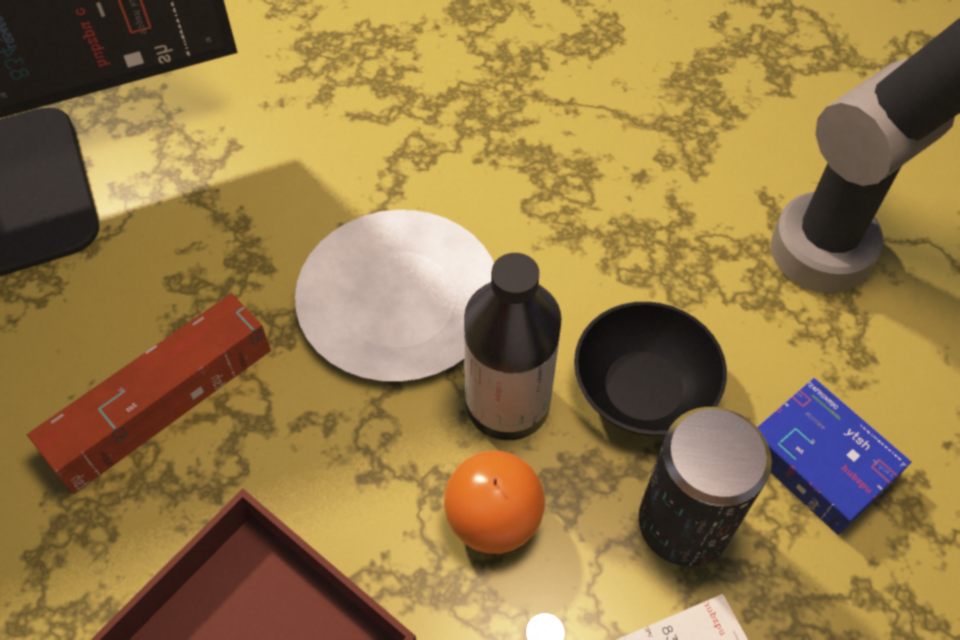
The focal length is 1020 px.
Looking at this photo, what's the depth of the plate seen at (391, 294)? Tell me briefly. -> Depth: 82.1cm.
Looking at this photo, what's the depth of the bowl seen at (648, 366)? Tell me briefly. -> Depth: 78.7cm.
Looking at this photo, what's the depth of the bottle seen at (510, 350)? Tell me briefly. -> Depth: 65.1cm.
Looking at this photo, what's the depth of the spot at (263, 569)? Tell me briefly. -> Depth: 70.2cm.
